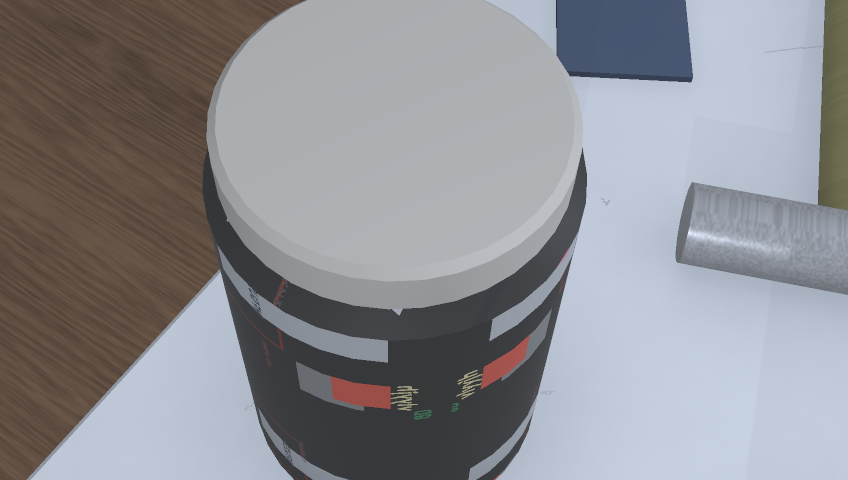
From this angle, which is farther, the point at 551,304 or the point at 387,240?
the point at 551,304

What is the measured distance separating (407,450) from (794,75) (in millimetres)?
229

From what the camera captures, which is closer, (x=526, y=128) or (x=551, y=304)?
(x=526, y=128)

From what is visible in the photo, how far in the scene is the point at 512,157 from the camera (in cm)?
23.2

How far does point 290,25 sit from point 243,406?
14.2 centimetres

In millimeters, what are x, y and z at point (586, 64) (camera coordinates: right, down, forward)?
(60, -64, 421)

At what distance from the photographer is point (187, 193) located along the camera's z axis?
1.245 m

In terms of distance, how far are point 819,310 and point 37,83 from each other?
112.8 centimetres

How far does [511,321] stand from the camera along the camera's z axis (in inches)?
9.53

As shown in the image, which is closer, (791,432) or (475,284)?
(475,284)

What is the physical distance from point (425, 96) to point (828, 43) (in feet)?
0.747

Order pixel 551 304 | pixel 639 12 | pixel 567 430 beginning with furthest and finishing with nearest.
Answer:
pixel 639 12 > pixel 567 430 > pixel 551 304

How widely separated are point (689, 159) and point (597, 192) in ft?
0.120

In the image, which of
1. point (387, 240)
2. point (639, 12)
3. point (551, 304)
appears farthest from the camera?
point (639, 12)

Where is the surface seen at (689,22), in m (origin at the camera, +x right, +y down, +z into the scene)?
(0.101, -0.083, 0.437)

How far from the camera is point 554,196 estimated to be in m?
0.228

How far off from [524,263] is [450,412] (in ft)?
0.168

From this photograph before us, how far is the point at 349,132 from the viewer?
234 mm

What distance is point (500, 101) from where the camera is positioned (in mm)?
239

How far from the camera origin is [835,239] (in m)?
0.356

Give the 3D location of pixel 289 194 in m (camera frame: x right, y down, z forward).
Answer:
(-0.026, -0.009, 0.226)

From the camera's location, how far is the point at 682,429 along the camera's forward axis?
13.72 inches

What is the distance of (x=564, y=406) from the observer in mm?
352
